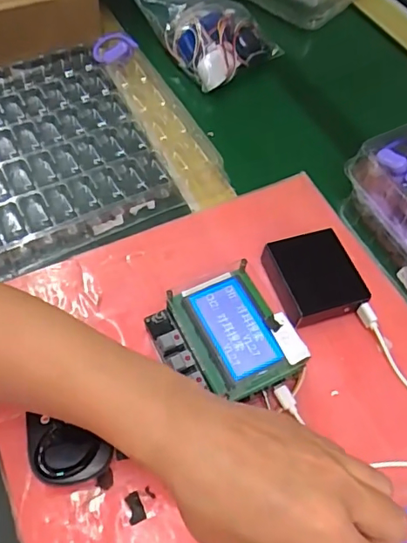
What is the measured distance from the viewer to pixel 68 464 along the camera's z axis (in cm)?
34.7

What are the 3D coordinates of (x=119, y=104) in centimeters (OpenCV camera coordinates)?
(-9.4, -18.7, 56.3)

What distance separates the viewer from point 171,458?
10.08 inches

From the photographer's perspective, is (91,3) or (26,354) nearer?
(26,354)

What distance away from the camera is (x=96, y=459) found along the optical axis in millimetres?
348

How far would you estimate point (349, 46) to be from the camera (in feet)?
2.396

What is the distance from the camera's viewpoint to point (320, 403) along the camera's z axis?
396 millimetres

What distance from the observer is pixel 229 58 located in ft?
1.924

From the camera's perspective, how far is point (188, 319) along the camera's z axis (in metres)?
0.393

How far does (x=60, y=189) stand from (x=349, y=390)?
31.5 cm

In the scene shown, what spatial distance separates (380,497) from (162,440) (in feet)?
0.409

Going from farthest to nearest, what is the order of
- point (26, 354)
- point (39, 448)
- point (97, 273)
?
point (97, 273) > point (39, 448) > point (26, 354)

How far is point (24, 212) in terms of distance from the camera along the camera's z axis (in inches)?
18.59

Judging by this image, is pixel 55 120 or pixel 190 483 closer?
pixel 190 483

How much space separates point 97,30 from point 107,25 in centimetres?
1.5

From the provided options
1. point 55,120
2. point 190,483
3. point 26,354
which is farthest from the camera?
point 55,120

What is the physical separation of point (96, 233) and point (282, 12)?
1.283ft

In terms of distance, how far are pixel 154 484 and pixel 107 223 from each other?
232mm

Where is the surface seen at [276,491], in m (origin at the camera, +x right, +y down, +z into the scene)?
(0.035, 0.106, 0.251)

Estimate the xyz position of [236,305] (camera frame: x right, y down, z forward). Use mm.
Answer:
(25, 26, 392)

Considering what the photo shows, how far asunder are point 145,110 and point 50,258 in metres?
0.196

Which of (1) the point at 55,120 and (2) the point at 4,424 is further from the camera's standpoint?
(1) the point at 55,120

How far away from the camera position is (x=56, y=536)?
342 mm
